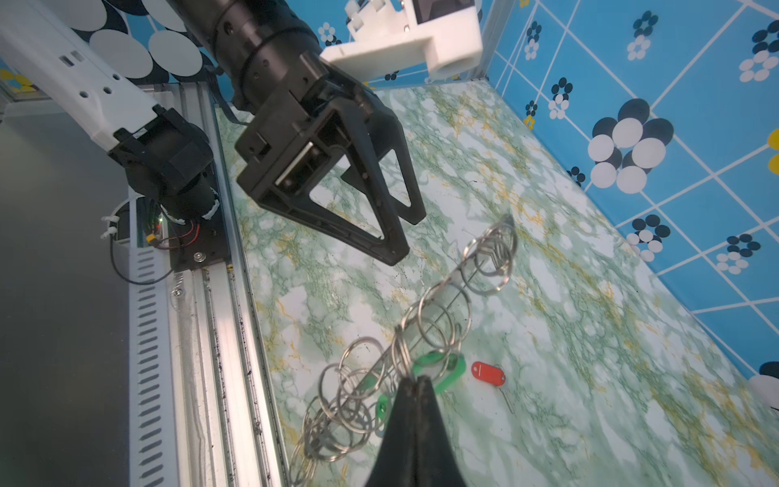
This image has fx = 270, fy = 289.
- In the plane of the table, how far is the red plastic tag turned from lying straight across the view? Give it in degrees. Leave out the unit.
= 21
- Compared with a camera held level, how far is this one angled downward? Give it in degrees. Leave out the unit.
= 59
